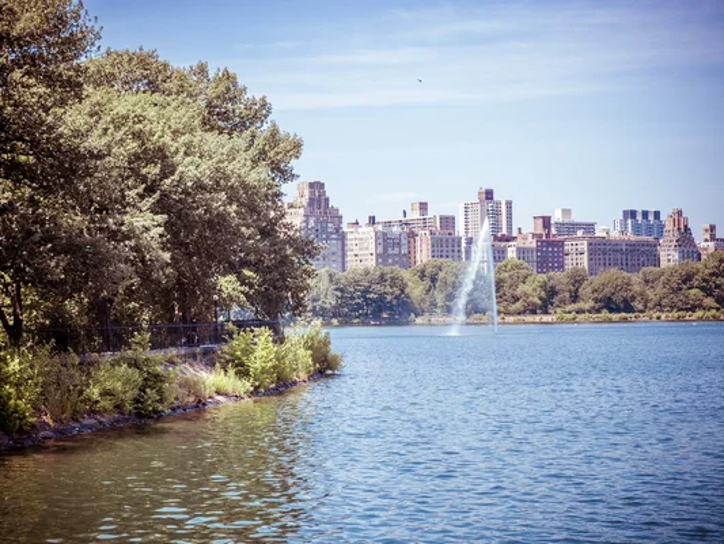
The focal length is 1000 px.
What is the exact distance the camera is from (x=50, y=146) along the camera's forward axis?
1336 inches

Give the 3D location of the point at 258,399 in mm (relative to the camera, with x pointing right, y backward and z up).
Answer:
(-5282, -51393, -6497)

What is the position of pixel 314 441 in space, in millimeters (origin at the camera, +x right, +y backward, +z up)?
(-1623, -34287, -5773)

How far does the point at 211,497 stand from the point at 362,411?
818 inches

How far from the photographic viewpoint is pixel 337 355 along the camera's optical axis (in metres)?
74.1

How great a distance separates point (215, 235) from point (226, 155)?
706cm

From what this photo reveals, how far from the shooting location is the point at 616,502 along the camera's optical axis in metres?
23.4

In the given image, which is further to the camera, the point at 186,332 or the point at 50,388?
the point at 186,332

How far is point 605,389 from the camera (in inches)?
2210

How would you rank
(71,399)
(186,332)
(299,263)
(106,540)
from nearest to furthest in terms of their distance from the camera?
(106,540), (71,399), (186,332), (299,263)

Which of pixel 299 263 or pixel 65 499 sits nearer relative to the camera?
pixel 65 499

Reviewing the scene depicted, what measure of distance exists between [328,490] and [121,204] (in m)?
21.9

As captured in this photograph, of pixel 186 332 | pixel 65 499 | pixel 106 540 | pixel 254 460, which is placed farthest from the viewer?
pixel 186 332

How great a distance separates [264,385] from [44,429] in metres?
21.1

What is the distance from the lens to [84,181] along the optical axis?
35.6 metres

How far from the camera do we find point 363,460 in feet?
98.8

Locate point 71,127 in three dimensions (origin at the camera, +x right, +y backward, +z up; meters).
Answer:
(-10.79, -37.32, 5.37)

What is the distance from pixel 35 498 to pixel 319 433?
1420cm

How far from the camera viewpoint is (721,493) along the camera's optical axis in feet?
80.1

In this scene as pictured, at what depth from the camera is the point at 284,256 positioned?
69.5 m

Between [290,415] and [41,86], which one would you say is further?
[290,415]

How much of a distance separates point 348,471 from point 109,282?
523 inches

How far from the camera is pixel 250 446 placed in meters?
32.6
